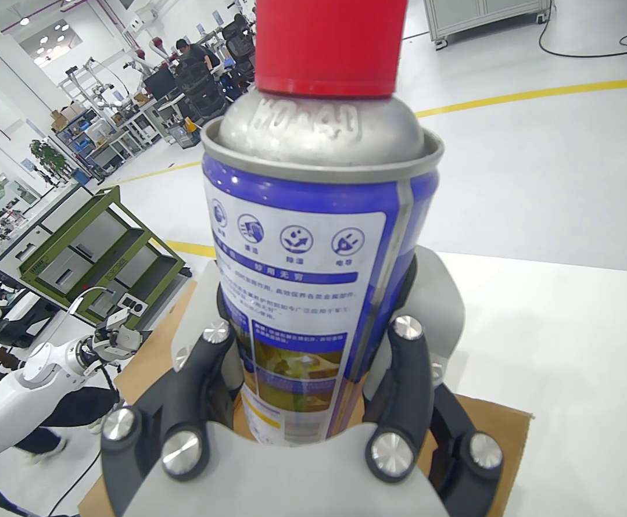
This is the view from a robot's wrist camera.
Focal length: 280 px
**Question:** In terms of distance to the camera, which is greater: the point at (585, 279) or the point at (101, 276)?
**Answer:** the point at (101, 276)

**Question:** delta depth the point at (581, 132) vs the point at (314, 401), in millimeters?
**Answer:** 1206 millimeters

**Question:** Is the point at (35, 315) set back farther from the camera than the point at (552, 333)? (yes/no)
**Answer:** yes

